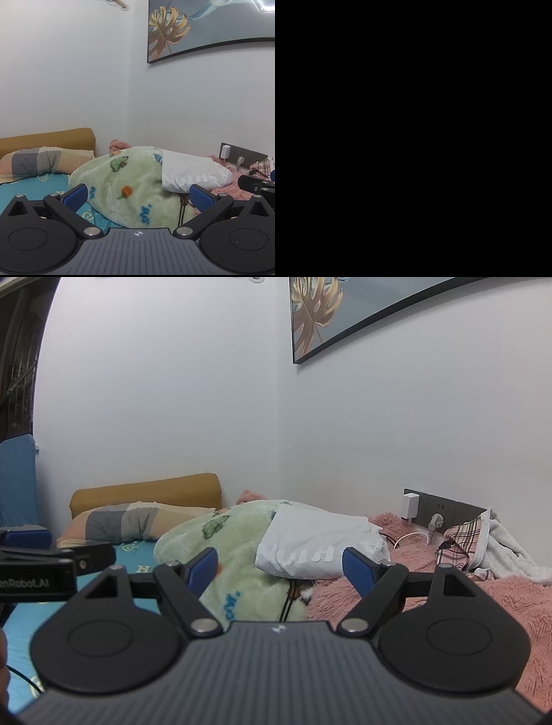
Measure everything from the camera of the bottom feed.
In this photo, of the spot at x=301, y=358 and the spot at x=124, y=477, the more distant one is the spot at x=124, y=477.
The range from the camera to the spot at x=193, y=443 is 1.3 metres.
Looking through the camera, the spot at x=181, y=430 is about 1.3 metres away.
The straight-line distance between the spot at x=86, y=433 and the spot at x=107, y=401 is 0.2 metres.
